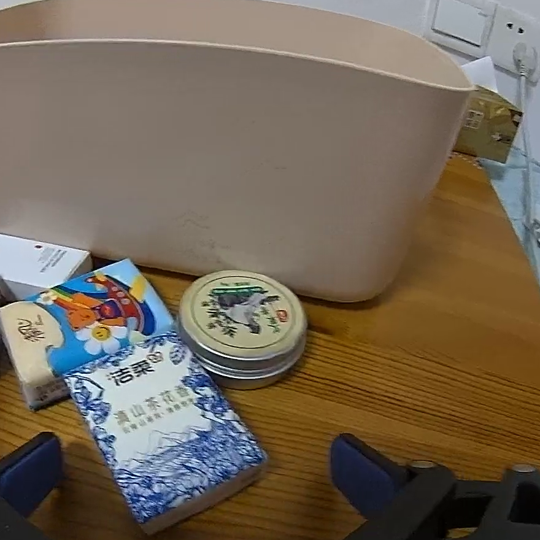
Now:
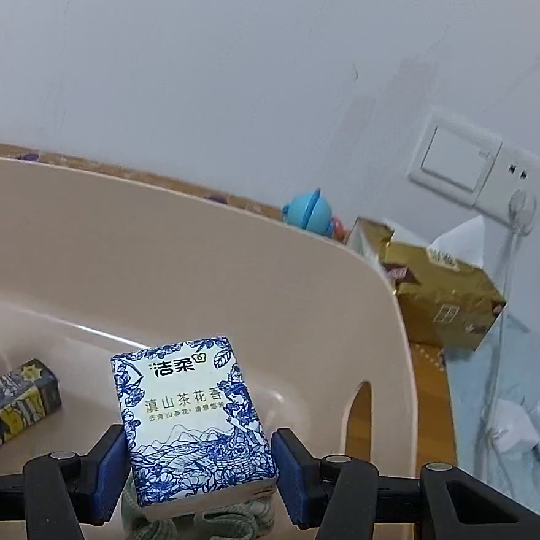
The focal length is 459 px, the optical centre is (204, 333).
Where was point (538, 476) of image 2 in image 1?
out of view
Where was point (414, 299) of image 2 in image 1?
hidden
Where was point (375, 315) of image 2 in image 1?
[412, 55]
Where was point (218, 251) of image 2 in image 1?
[283, 37]
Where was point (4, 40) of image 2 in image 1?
out of view
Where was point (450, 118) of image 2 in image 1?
out of view
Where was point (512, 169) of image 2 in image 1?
[509, 25]
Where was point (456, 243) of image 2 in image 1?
[472, 73]
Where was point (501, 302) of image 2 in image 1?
[518, 112]
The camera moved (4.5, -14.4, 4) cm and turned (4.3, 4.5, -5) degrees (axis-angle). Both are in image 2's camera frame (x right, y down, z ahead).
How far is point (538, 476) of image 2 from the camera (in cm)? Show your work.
Same point in image 1: out of view, so can't triangulate
Depth ≈ 36.9 cm
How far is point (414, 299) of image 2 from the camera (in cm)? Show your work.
Same point in image 1: hidden, so can't triangulate
Depth ≈ 34.5 cm
